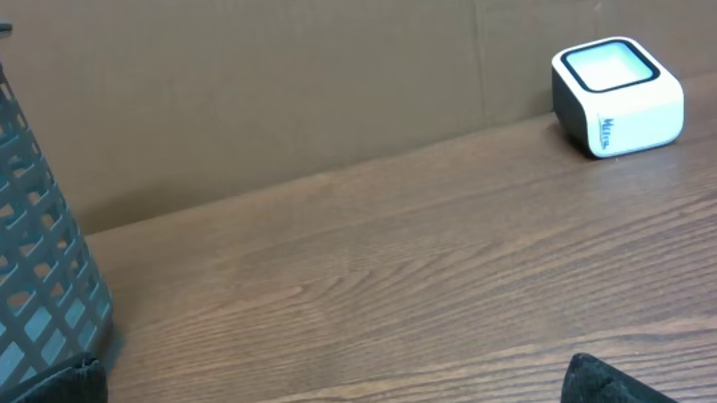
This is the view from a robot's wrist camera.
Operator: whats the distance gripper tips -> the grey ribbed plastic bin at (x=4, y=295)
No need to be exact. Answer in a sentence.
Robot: The grey ribbed plastic bin is 267 millimeters away.
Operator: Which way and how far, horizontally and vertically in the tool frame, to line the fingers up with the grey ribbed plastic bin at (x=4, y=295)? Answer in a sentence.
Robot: It's 203 millimeters to the left and 86 millimeters down.
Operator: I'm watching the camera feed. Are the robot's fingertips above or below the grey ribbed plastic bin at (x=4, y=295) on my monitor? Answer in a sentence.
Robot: In the shot, the robot's fingertips are below the grey ribbed plastic bin at (x=4, y=295).
